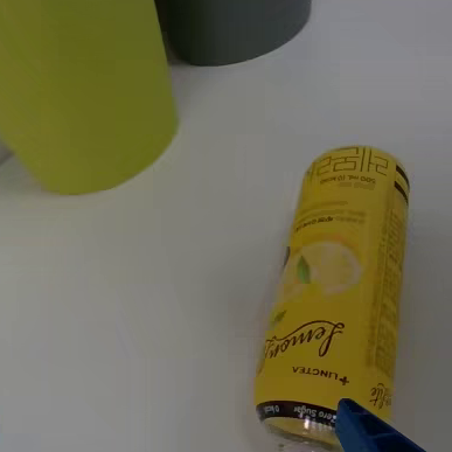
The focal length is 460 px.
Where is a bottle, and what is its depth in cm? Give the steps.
Pixel: (335, 313)
Edges: (267, 331), (396, 344)
Apparent span = √((396 - 267)² + (344 - 331)²) = 130 px
Actual span ≈ 6.0 cm
Distance = focal length · actual span / apparent span = 460 · 6.0 / 130 = 21.2 cm
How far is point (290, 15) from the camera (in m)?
0.454
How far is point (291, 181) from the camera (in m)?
0.355
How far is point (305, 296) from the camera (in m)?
0.223
